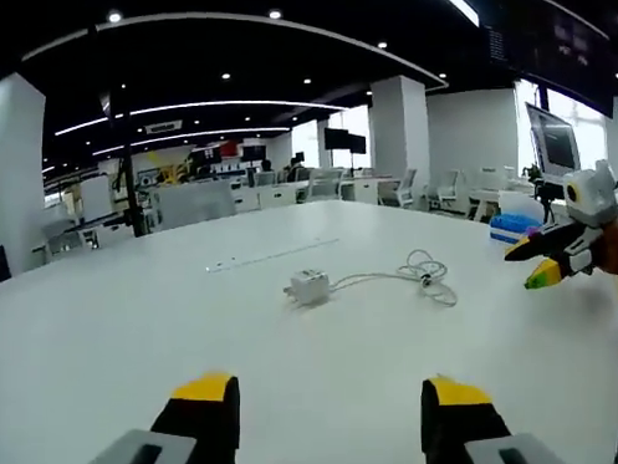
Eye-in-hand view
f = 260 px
Check whether the adapter near (x=307, y=285) lies at a greater depth than the spot at (x=228, y=337). (Y/N)
Y
How far off is the spot at (x=512, y=157) from whoever took this picture? I need it in mm. Leave out the unit.
3420
Report the depth value at the spot at (x=236, y=365). I need it in mm. Leave out the unit.
217
Check the photo: how much farther is the spot at (x=491, y=97) than the spot at (x=346, y=399)? I need it in mm. Leave out the unit.
3301
What is the Euclidean distance between the adapter near (x=307, y=285) and the spot at (x=183, y=396)? I need it in mm. Leave out the unit.
241
Measure the spot at (x=491, y=97) to the spot at (x=512, y=157), straight line. I need it in mm. Leave out the unit.
1187
Am I right that the spot at (x=183, y=396) is closer to the camera than the spot at (x=332, y=439), or not? (Y/N)
Y
How far apart are the spot at (x=332, y=439) and the spot at (x=346, y=399) in real space, point to point? I need it in mm. Leave out the unit.
39
